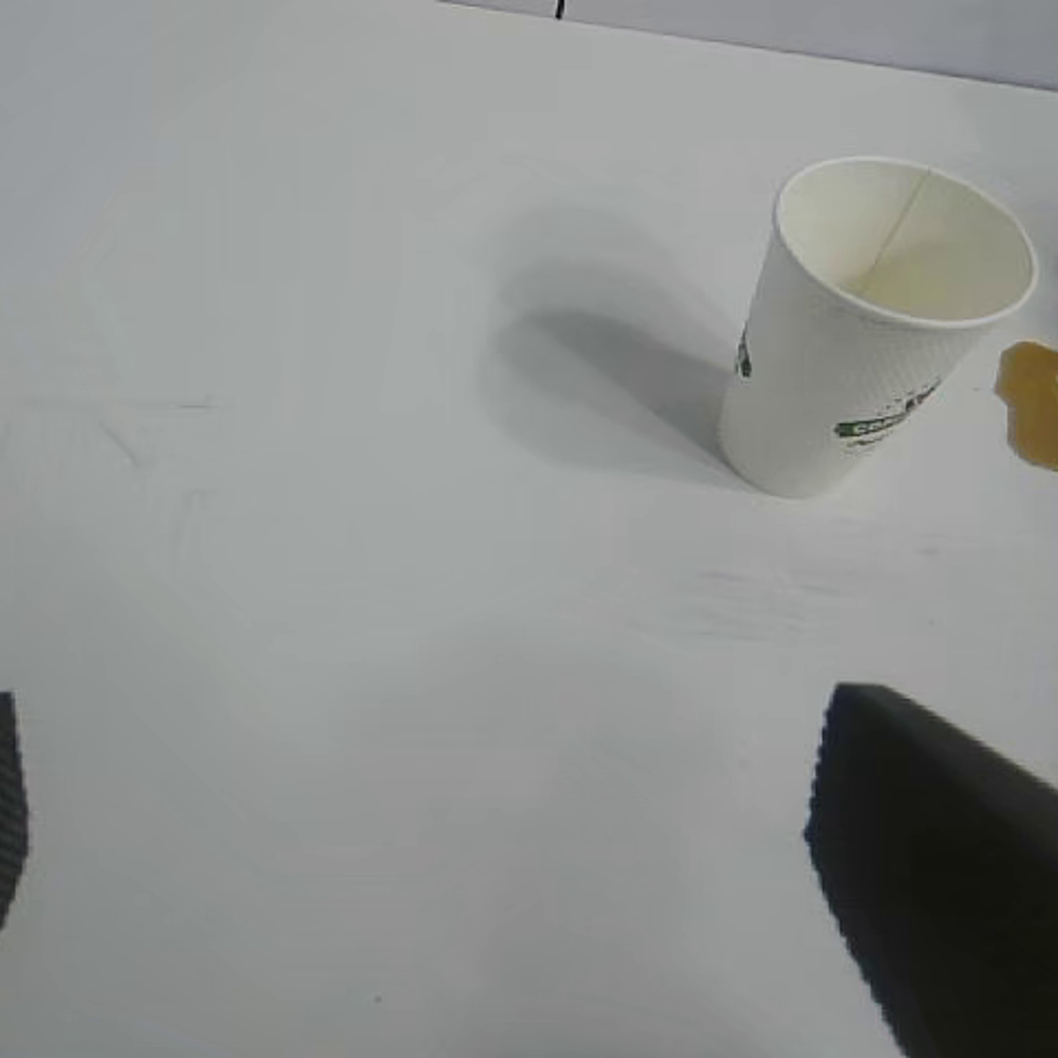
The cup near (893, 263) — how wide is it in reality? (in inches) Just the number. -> 3.1
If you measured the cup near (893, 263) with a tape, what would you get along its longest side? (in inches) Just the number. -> 5.0
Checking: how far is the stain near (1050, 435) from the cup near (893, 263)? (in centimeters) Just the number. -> 13.5
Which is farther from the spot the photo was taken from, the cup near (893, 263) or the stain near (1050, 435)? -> stain
